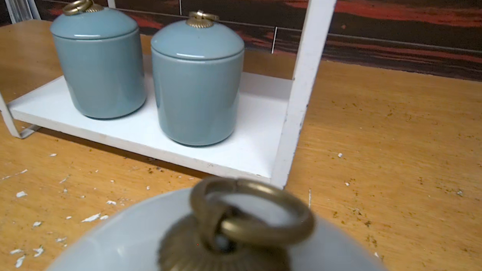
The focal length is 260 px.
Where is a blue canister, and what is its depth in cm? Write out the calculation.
Position in the image: (96, 34)
Endpoints: (62, 69), (140, 46)
Size in the image = sqrt((140 - 62)**2 + (69 - 46)**2) = 81 px
Physical size ~ 7.4 cm
Distance from the camera = focal length * physical size / size in the image = 260 * 7.4 / 81 = 23.8 cm
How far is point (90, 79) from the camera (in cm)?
23.5
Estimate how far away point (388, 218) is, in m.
0.227
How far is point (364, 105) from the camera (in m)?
0.384
